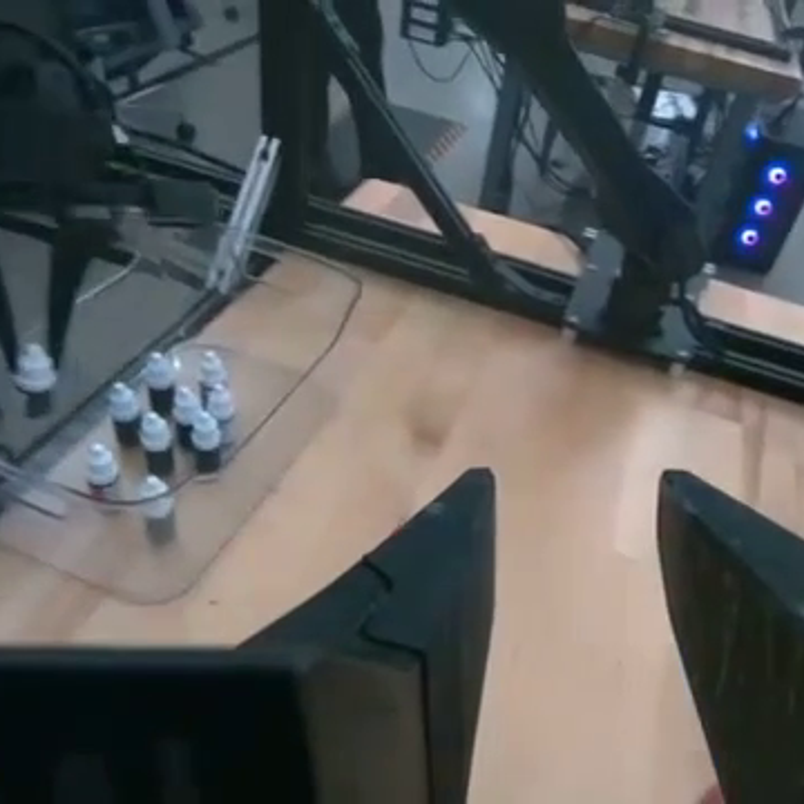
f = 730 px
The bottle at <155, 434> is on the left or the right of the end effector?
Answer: Left
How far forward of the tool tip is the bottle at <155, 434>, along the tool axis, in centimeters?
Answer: 33.7 cm
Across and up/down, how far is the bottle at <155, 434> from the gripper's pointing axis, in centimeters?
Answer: Left by 23.8 cm and down by 13.2 cm
